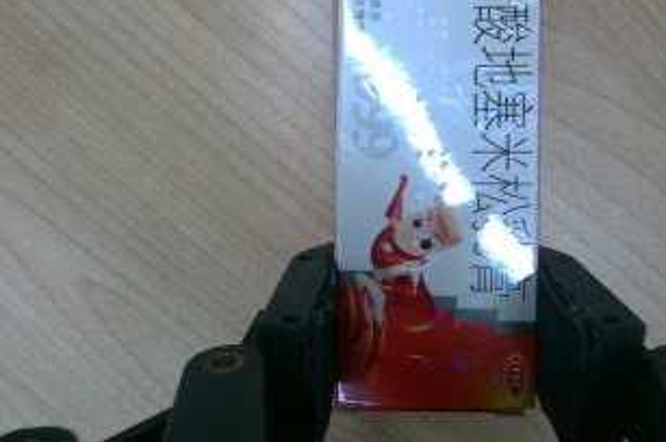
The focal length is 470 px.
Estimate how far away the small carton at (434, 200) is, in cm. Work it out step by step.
Real size ≈ 3.8 cm
Edge pixels: (337, 200), (536, 200)
Size in pixels = 536 - 337 = 199 px
Distance from the camera = focal length × real size / size in pixels = 470 × 3.8 / 199 = 9.0 cm
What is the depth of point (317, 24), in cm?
12.0
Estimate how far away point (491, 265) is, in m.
0.089
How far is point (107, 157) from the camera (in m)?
0.123
